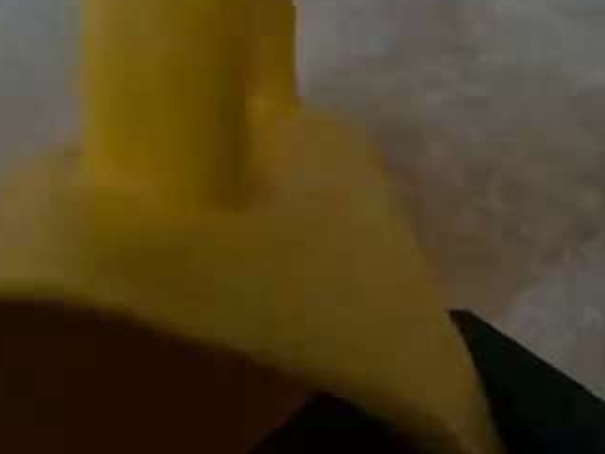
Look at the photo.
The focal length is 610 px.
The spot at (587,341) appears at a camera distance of 0.14 m.
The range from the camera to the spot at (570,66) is 0.13 m.
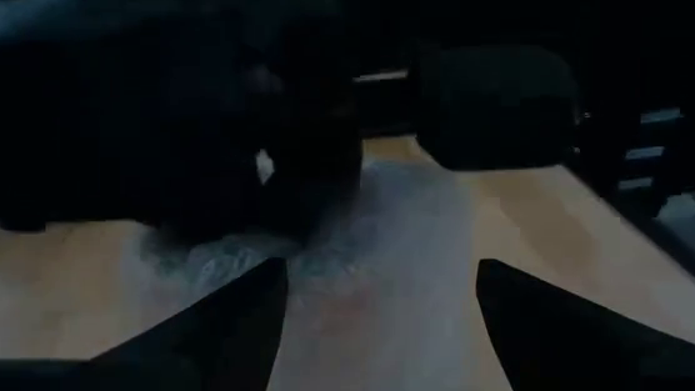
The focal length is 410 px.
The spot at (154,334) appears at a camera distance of 0.06 m.
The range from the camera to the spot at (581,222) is 0.29 m.
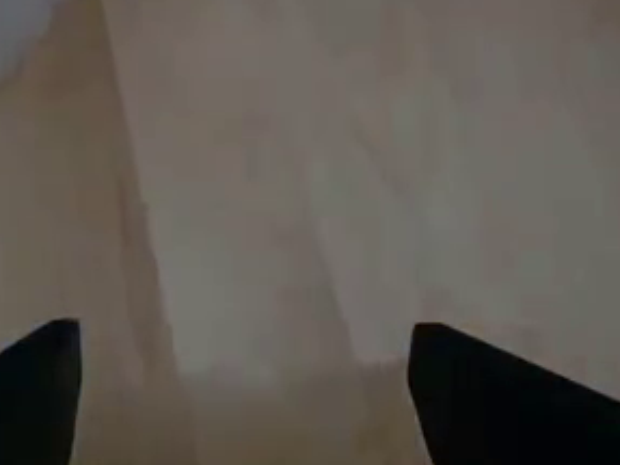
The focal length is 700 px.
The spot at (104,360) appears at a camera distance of 0.17 m.
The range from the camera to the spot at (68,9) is 0.20 m.
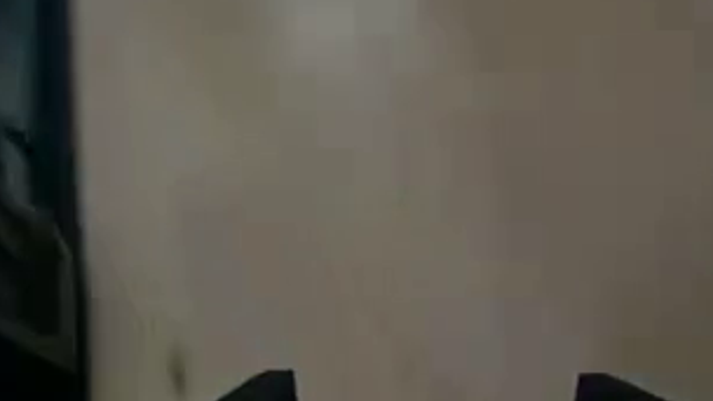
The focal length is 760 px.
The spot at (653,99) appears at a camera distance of 0.17 m.
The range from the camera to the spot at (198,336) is 0.17 m.
